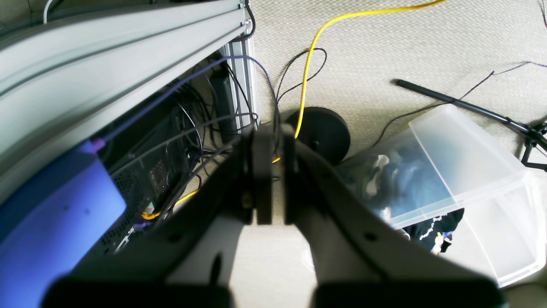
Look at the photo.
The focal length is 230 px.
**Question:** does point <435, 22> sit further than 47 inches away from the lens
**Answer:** No.

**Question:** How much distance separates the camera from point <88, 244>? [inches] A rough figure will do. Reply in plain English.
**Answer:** Roughly 5 inches from the viewpoint.

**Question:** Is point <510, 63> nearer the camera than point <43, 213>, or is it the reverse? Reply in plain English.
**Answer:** Point <43, 213> is closer to the camera.

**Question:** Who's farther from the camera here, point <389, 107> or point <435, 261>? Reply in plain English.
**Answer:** Point <389, 107>.

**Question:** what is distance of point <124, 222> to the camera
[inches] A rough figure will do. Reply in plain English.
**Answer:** I'd estimate 18 inches.

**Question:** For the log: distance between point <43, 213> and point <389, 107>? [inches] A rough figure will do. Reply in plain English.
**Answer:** I get 28 inches.

